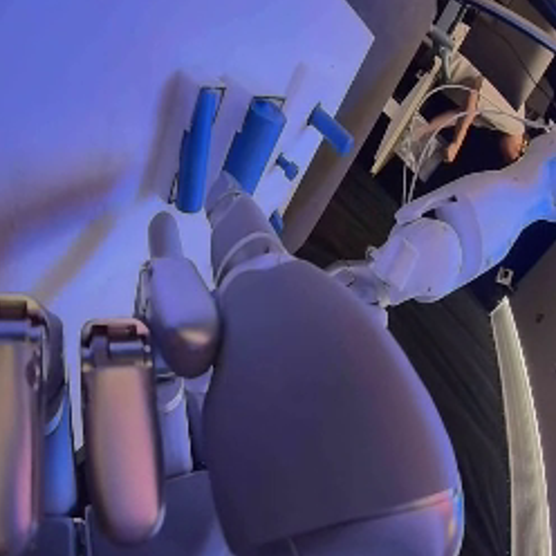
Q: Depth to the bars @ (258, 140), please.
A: Looks like 6.2 inches.
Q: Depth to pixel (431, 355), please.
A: Looks like 65.3 inches.
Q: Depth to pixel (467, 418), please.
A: Looks like 61.9 inches.
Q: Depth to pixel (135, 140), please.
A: Looks like 4.6 inches.
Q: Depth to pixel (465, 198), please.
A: Looks like 14.3 inches.
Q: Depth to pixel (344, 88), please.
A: Looks like 12.4 inches.
